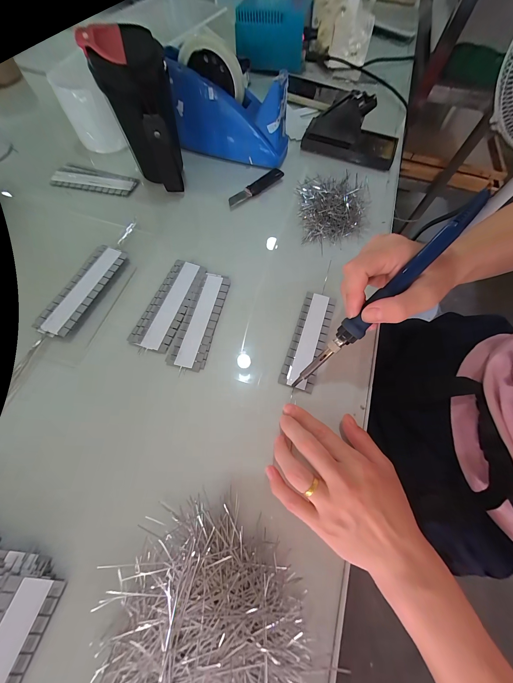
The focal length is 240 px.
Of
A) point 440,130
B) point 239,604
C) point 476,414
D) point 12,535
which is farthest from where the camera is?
point 440,130

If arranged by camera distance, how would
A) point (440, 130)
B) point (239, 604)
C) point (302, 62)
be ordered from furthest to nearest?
point (440, 130)
point (302, 62)
point (239, 604)

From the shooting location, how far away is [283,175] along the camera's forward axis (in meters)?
0.397

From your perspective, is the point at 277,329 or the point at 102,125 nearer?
the point at 277,329

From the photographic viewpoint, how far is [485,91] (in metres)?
0.740

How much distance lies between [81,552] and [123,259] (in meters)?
0.305

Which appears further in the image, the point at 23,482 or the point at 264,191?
the point at 264,191

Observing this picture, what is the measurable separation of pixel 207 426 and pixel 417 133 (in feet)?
4.436

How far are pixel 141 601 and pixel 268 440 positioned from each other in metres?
0.156

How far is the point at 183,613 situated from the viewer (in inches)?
7.19

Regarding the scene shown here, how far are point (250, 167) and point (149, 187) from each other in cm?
16.9

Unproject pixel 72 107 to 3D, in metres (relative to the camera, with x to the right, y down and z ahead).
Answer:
(-0.268, -0.341, 0.353)

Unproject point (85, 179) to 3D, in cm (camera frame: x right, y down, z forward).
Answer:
(-26.4, -25.1, 37.6)

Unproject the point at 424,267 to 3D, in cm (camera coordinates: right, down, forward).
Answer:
(13.6, -6.0, 19.7)

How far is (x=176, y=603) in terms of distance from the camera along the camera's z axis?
18.5 cm

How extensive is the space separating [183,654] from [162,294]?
0.317 metres

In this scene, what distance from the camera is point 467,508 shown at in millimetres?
275

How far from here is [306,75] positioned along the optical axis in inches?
21.16

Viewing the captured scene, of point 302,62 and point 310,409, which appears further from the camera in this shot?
point 302,62

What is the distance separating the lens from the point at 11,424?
239 millimetres

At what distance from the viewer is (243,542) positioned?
0.677 ft

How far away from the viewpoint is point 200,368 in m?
0.272

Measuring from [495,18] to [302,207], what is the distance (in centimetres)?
89.6
